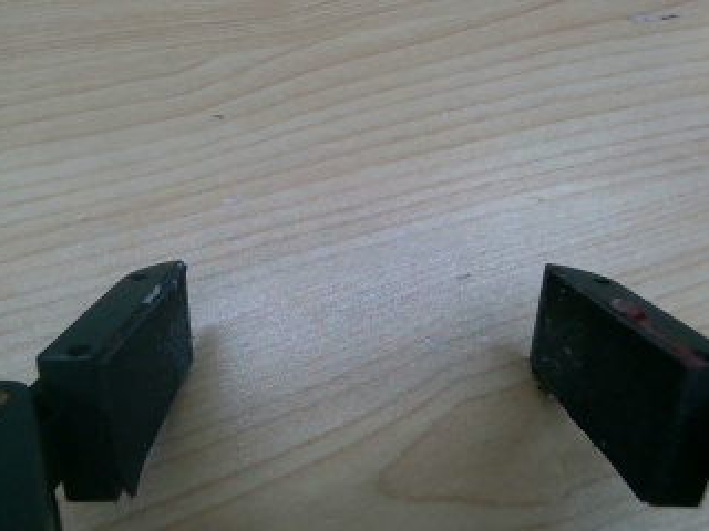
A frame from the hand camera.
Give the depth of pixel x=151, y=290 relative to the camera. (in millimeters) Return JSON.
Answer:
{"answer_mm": 76}
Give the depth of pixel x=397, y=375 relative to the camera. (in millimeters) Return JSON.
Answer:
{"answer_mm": 107}
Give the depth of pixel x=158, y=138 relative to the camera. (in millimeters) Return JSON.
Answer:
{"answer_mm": 133}
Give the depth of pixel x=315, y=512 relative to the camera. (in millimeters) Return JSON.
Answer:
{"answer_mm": 93}
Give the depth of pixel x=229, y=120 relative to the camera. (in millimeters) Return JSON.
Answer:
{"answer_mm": 137}
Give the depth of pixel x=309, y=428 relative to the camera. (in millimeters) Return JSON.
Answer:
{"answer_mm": 100}
